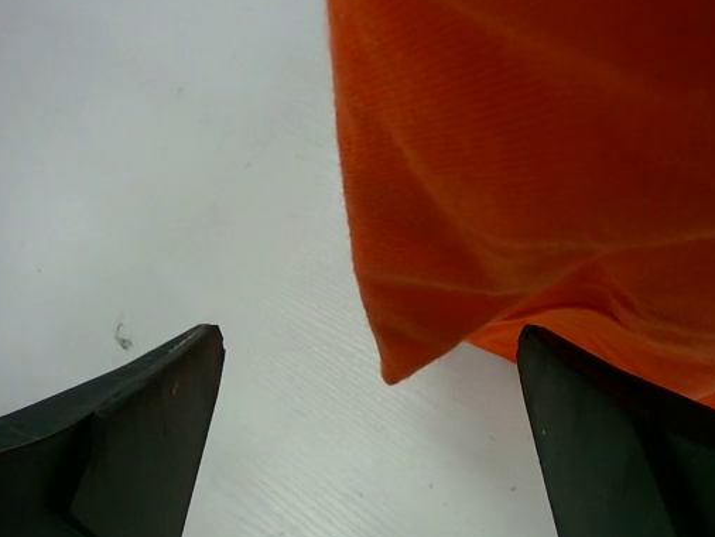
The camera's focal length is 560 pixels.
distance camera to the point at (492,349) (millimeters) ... 272
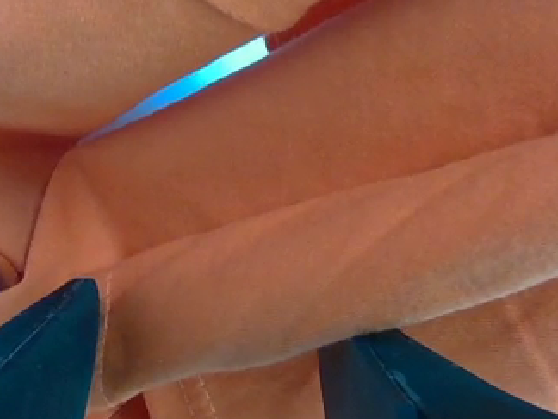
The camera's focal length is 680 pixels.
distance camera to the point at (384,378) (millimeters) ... 90
